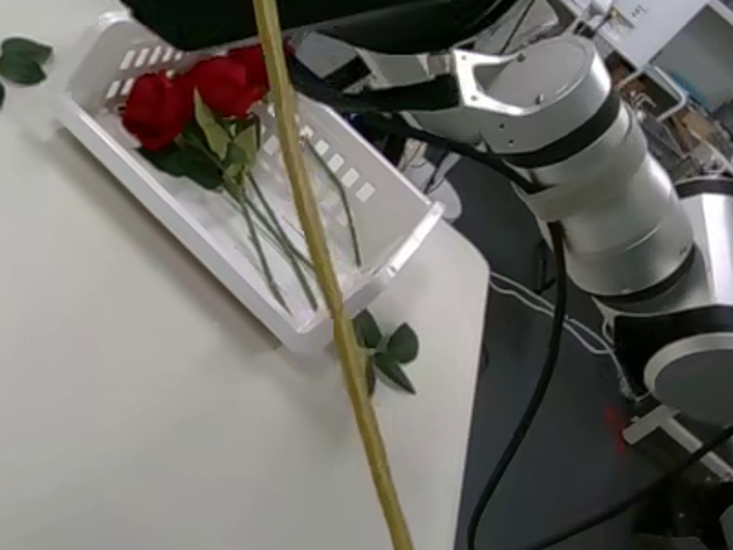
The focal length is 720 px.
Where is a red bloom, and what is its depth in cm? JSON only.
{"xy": [158, 110], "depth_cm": 73.6}
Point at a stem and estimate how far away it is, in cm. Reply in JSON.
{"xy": [358, 252], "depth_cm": 86.7}
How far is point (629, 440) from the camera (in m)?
2.605
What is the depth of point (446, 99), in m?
0.243
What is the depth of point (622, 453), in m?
2.546
